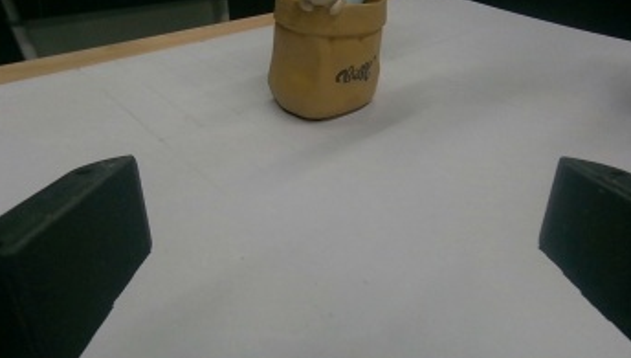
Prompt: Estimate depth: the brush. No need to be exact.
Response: I don't see any brush in this image.

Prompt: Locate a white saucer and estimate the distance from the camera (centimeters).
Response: The camera can't see the white saucer from here.

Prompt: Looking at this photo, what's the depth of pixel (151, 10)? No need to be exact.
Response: Around 164 centimetres

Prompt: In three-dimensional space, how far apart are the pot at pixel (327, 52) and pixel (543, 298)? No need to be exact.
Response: Around 19 centimetres

